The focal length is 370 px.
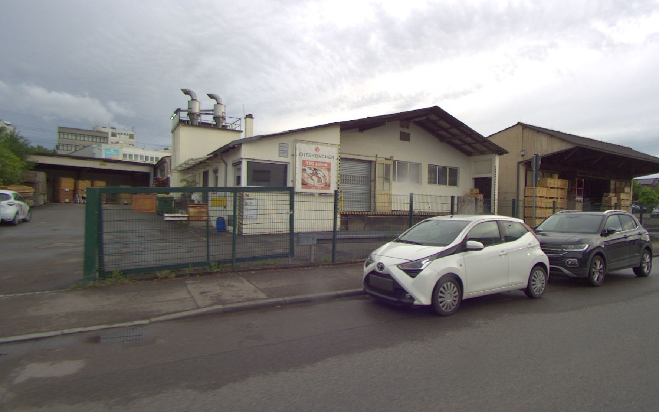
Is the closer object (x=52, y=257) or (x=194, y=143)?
(x=52, y=257)

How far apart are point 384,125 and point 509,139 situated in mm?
11612

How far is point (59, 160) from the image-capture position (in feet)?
125

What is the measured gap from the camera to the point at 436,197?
78.3 feet

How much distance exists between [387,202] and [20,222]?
59.9ft

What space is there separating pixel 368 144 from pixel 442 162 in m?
6.20

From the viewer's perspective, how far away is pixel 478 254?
586cm

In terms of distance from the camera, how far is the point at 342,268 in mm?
8155

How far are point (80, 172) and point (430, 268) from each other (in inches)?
2003

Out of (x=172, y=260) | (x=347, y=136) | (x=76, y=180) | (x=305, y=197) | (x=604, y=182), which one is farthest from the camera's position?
(x=76, y=180)

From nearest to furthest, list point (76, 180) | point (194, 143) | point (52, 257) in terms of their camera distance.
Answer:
point (52, 257) → point (194, 143) → point (76, 180)

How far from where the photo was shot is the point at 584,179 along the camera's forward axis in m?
39.2

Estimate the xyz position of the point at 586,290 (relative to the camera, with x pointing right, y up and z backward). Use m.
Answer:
(4.95, -1.55, -7.04)

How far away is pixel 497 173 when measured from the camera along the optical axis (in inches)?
1104

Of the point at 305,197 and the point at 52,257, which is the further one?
the point at 305,197

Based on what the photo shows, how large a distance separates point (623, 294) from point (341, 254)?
581 cm

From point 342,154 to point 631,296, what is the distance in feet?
50.4

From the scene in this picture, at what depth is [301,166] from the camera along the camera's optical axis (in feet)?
53.9

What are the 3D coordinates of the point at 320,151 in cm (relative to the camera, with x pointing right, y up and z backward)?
(-40, 241, -1689)

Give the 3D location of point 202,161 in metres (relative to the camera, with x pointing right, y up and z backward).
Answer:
(-7.45, 2.51, -21.42)

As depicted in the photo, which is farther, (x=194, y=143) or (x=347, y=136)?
(x=194, y=143)

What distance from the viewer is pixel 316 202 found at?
670 inches

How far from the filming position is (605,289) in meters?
7.10
